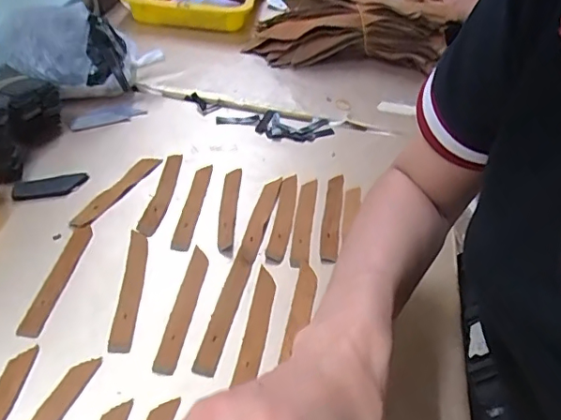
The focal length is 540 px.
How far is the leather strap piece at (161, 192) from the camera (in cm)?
53.4
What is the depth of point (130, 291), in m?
0.439
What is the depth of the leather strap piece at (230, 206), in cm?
52.4
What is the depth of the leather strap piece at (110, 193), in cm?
53.1
